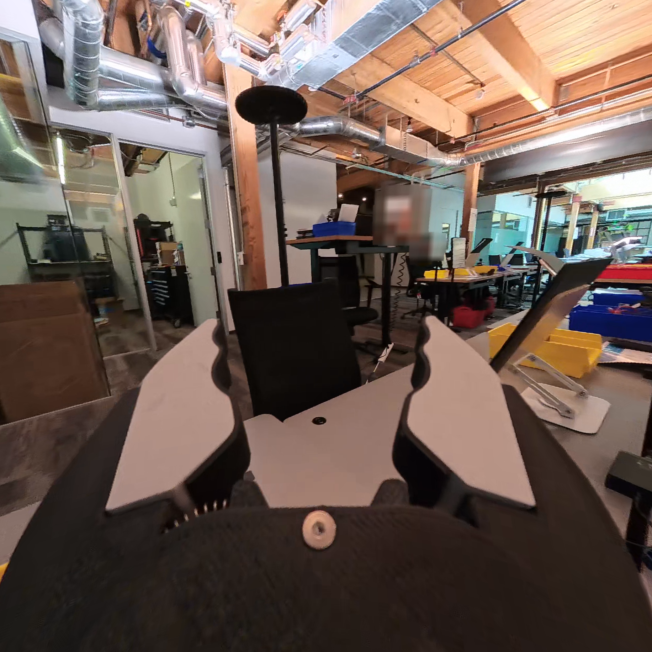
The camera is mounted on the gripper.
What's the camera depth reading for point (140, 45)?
306.1 centimetres
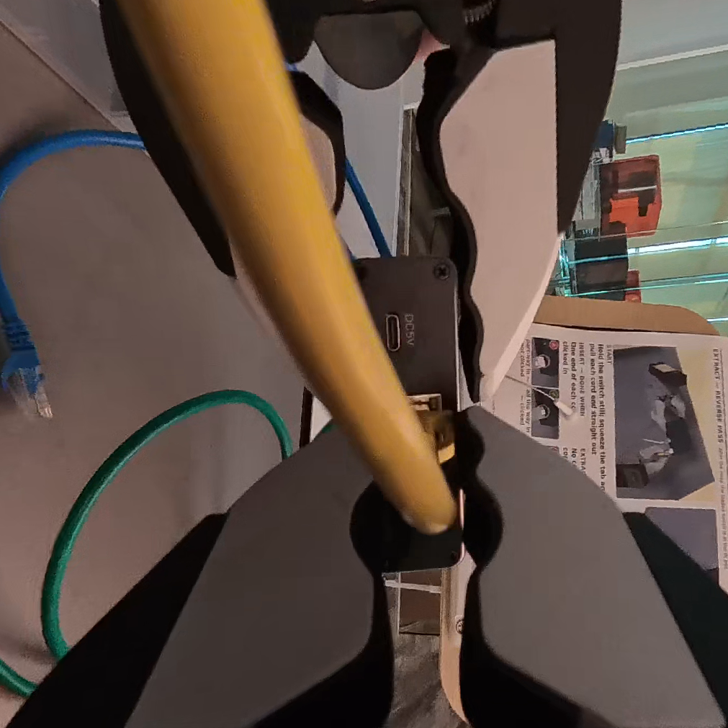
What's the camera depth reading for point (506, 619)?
7.1 centimetres
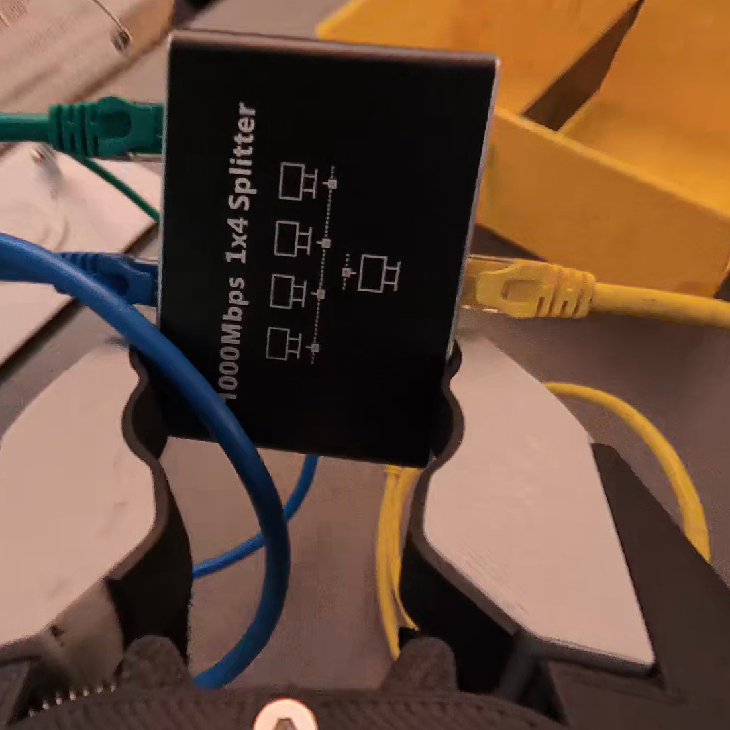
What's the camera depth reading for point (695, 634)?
6.7 centimetres
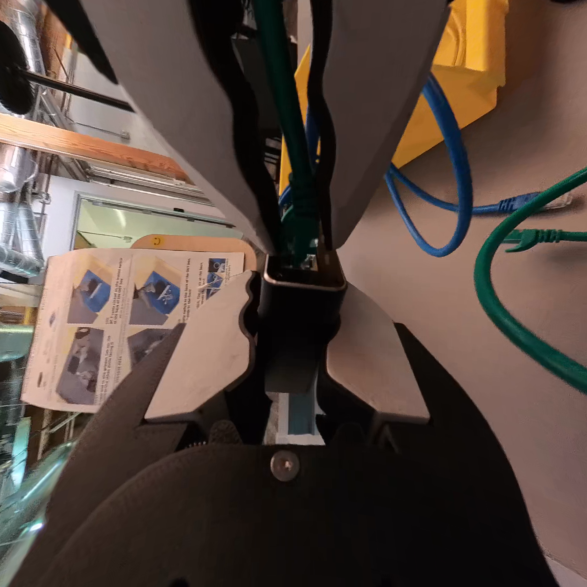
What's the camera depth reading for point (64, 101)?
378.9 centimetres
